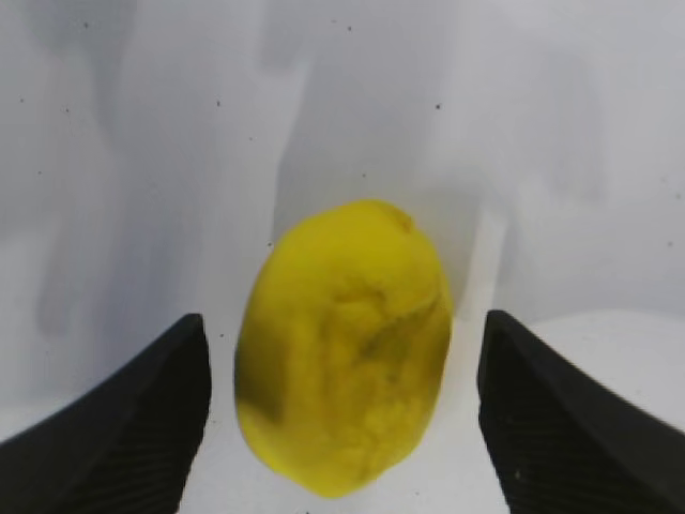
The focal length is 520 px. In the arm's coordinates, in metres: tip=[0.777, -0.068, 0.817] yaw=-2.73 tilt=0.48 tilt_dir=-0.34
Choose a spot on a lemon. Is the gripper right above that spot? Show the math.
Lemon: pixel (343, 343)
Going straight down, the gripper lands at: (339, 347)
Gap right in the picture: about 0.004 m
Gap up in the picture: about 0.004 m
Picture right, in the arm's axes = (cos(yaw), sin(yaw)) = (cos(-2.73), sin(-2.73)) = (-0.916, -0.400)
Picture up, in the arm's axes = (-sin(yaw), cos(yaw)) = (0.400, -0.916)
Move = gap right * picture right + gap up * picture up = 0.004 * (-0.916, -0.400) + 0.004 * (0.400, -0.916) = (-0.002, -0.005) m
New position = tip + move = (0.777, -0.068) + (-0.002, -0.005) = (0.775, -0.073) m
Distance to move = sqrt((-0.002)^2 + (-0.005)^2) = 0.005 m
Lined up (within 0.02 m)? 0.005 < 0.02, so yes
